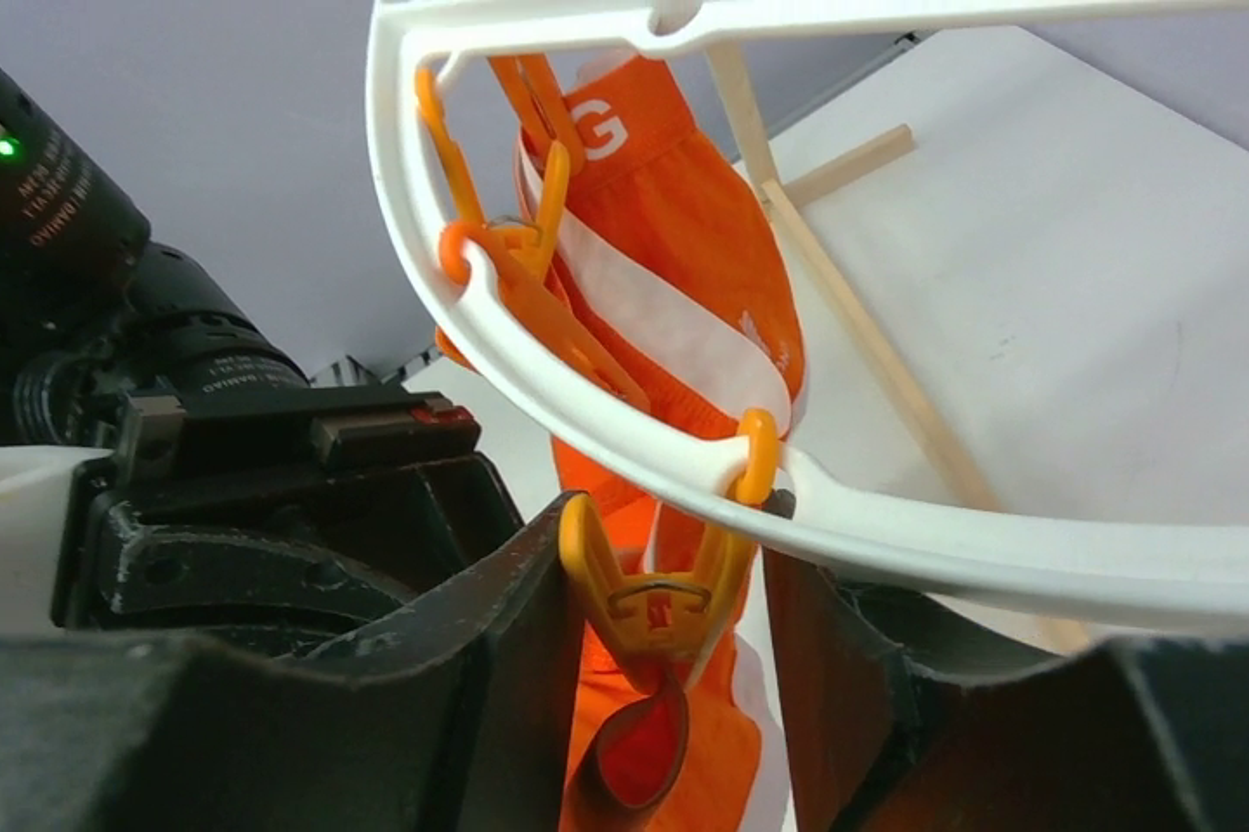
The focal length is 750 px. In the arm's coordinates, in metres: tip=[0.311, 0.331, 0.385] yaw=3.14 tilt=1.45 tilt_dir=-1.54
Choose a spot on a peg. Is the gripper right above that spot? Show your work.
Peg: at (653, 591)
Spot straight below the gripper: (673, 502)
Error right in the picture: about -0.001 m
Error up in the picture: about -0.021 m
Picture right, in the arm's axes = (cos(yaw), sin(yaw)) = (cos(3.14), sin(3.14)) = (-1.000, 0.002)
Picture up, in the arm's axes = (-sin(yaw), cos(yaw)) = (-0.002, -1.000)
Move = error right * picture right + error up * picture up = -0.001 * (-1.000, 0.002) + (-0.021) * (-0.002, -1.000) = (0.001, 0.021) m
New position = tip + move = (0.311, 0.331) + (0.001, 0.021) = (0.312, 0.352) m
Length of the move = sqrt(0.001^2 + 0.021^2) = 0.021 m
Lined up (within 0.02 m)? 0.021 >= 0.02, so no
